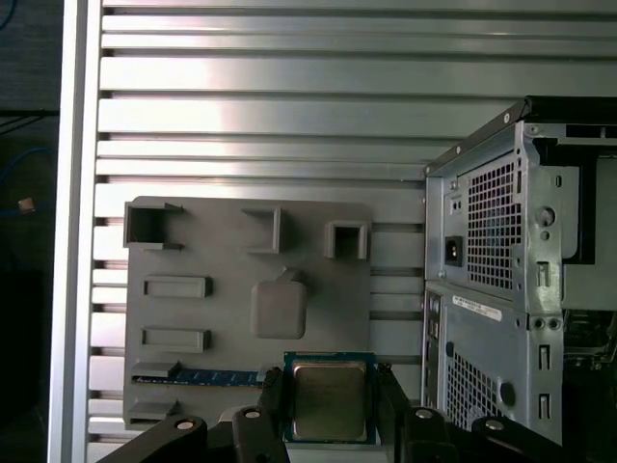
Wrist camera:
### I want to know how far the spot at pixel (343, 259) is from the camera. Answer in mm.
It's roughly 342 mm from the lens.

### I want to know how far the spot at pixel (14, 136) is from the camera. Answer in mm.
It's roughly 1240 mm from the lens.

### I want to know how far the cpu near (331, 399) is from the camera. Answer in mm.
It's roughly 151 mm from the lens.

### I want to know how far the blue-green strip near (201, 377) is from the camera. Answer in mm.
It's roughly 326 mm from the lens.

### I want to know how far the spot at pixel (339, 223) is from the camera. Answer in mm.
It's roughly 303 mm from the lens.

### I want to know how far the spot at pixel (43, 291) is from the camera. Answer in mm.
It's roughly 1215 mm from the lens.

### depth from camera for the spot at pixel (500, 71)
Answer in mm.
It's 349 mm away.

